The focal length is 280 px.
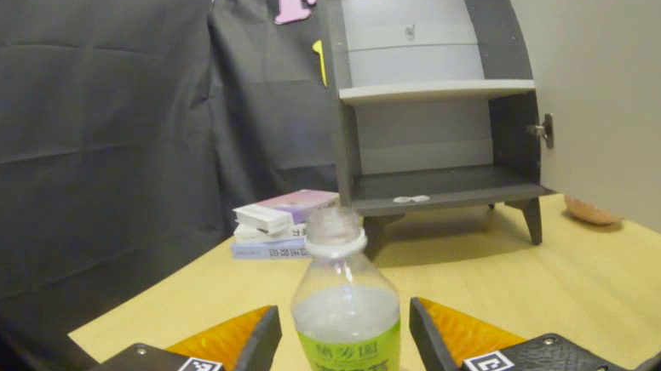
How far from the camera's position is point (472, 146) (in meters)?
0.65

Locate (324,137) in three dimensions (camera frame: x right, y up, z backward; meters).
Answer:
(-0.022, 0.212, -1.041)

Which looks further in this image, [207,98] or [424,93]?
[207,98]

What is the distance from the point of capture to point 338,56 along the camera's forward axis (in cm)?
45.2

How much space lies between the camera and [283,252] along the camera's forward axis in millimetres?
574

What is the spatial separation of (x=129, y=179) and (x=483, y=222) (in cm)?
107.6

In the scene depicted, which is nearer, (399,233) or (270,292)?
(270,292)

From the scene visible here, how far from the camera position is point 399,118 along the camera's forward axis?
659 millimetres

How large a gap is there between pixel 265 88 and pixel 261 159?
34.5 cm

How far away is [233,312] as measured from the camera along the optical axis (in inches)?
14.55

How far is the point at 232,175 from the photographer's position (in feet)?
3.69

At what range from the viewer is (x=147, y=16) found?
0.73 m

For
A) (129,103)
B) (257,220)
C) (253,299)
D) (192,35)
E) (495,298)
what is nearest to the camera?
(495,298)

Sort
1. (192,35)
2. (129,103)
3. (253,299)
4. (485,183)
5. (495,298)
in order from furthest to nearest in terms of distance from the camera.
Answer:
1. (192,35)
2. (129,103)
3. (485,183)
4. (253,299)
5. (495,298)

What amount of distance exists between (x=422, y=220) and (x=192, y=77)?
3.721 feet

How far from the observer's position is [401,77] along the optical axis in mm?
647

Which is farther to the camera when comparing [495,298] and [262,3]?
[262,3]

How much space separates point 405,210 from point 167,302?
459 mm

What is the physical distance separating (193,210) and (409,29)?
1051 millimetres

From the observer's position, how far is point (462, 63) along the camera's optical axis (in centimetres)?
60.8

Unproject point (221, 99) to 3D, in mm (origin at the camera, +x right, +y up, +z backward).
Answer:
(-492, 430, -1094)

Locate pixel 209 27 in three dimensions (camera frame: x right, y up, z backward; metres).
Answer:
(-0.643, 0.915, -1.088)

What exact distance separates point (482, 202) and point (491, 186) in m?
0.07
